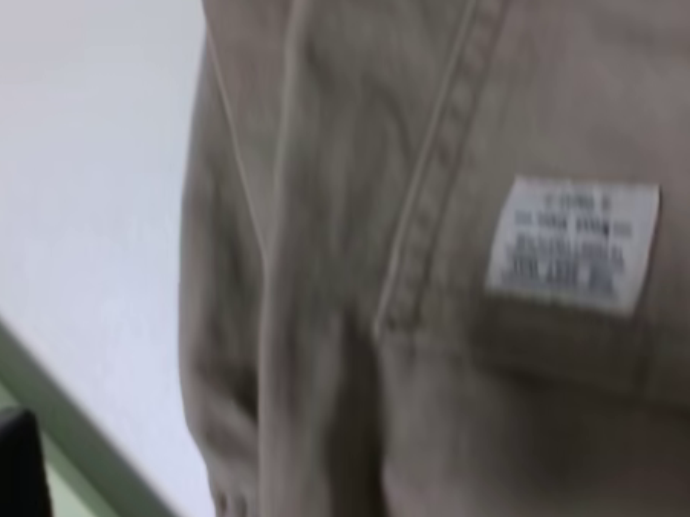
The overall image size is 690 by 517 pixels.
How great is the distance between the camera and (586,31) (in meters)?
0.192

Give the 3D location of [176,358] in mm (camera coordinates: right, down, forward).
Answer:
(-44, 26, 244)

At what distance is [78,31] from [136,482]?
0.122 metres

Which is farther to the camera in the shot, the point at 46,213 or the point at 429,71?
the point at 46,213

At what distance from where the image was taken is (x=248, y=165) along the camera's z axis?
0.755 feet

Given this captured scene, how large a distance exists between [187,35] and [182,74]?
0.033 feet

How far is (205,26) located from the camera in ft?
0.777

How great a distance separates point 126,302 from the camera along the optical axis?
0.250 m

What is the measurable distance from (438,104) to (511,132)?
0.018 meters

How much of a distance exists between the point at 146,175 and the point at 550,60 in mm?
111

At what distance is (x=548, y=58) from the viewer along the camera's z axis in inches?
7.70

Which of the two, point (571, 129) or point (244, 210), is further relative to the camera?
point (244, 210)

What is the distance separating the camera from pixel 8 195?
264 millimetres

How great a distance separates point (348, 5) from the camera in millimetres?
210

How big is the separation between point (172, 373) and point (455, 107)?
0.336ft

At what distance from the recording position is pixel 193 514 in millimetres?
243

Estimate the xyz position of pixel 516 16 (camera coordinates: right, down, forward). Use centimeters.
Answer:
(3.7, -5.2, 19.8)

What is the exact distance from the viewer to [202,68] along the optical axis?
0.786 feet

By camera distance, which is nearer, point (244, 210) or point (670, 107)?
point (670, 107)

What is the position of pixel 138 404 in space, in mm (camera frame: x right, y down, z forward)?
(-54, 38, 249)

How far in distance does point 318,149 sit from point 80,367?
9.6 centimetres
